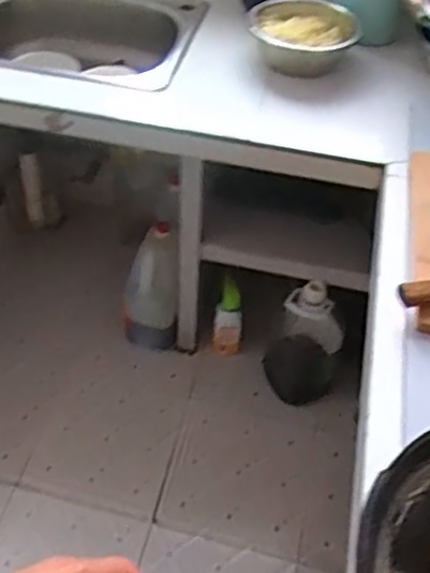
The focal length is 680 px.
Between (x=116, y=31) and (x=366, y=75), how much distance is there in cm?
60.6

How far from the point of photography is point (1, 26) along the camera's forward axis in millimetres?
1444

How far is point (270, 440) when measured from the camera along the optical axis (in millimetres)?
1532

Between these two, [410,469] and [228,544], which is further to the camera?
[228,544]

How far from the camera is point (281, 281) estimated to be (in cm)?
146.2

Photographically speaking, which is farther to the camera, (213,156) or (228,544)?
(228,544)

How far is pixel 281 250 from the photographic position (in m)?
1.424

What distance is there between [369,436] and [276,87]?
27.31 inches

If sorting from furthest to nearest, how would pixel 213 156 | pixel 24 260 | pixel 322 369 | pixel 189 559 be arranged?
pixel 24 260
pixel 322 369
pixel 189 559
pixel 213 156

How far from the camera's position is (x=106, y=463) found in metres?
1.492

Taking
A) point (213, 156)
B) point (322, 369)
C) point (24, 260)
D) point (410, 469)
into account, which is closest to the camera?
point (410, 469)

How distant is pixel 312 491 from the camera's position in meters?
1.451

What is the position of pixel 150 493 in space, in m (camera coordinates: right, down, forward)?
(-0.134, 0.418, 1.447)

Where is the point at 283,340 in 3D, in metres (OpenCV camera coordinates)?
(0.159, 0.121, 1.614)

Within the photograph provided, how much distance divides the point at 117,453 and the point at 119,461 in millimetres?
19

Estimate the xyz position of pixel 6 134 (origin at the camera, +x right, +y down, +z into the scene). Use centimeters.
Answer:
(-40.7, -29.7, 128.5)

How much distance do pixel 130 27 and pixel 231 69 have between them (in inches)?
14.08

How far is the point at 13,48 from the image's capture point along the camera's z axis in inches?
56.32

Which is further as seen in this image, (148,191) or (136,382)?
(148,191)

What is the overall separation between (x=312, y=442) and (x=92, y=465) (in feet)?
1.555

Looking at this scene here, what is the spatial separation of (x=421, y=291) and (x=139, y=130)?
1.852ft

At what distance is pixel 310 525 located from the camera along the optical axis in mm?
1410

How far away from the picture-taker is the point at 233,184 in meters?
1.402
